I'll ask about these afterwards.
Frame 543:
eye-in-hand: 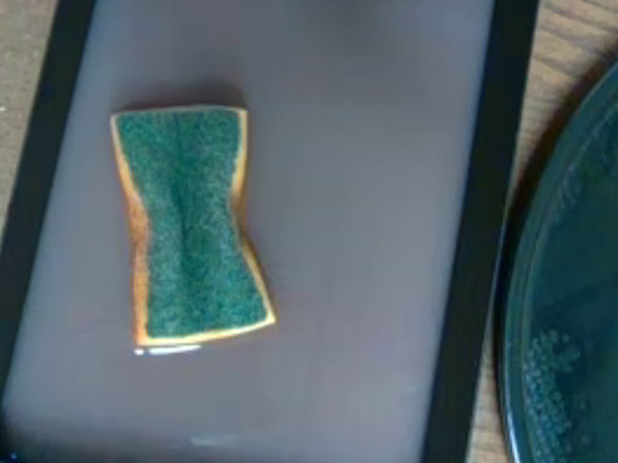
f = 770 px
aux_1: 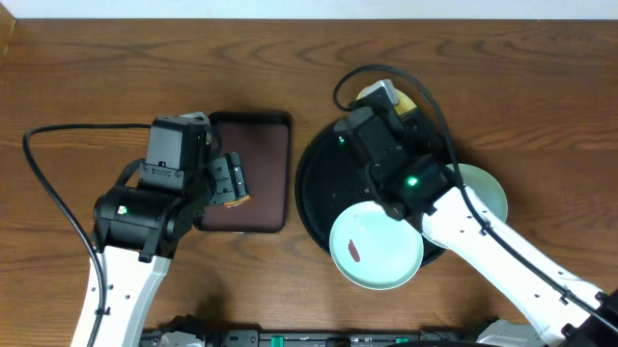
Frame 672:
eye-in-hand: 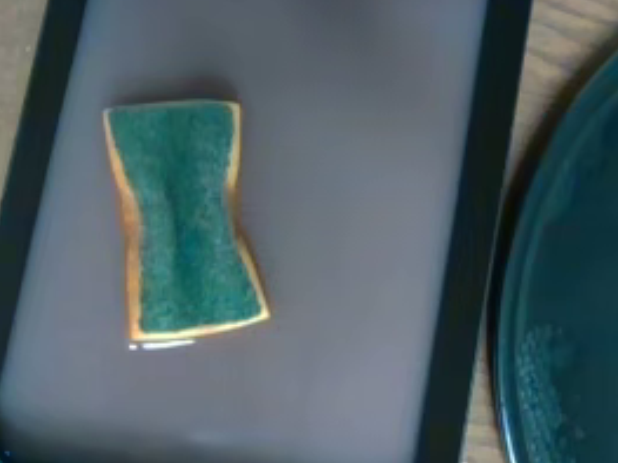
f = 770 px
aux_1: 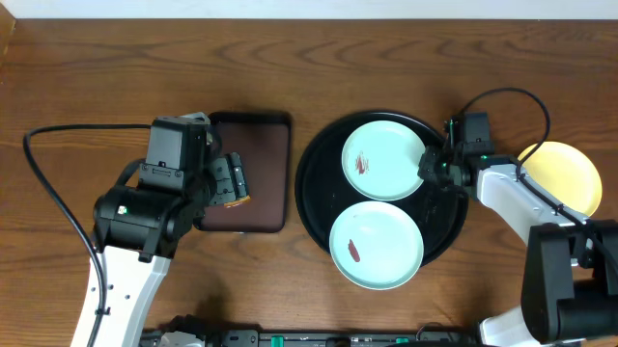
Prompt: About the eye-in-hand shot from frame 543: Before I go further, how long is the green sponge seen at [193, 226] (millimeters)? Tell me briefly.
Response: It comes to about 92 mm.

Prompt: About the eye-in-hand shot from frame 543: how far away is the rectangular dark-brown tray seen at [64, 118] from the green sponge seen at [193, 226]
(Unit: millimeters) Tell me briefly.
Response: My estimate is 74 mm.

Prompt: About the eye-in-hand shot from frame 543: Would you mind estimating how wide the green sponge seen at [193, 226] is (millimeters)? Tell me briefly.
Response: Just about 45 mm.

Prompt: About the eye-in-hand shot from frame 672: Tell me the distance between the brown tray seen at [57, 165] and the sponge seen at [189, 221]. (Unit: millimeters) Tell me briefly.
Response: approx 63 mm

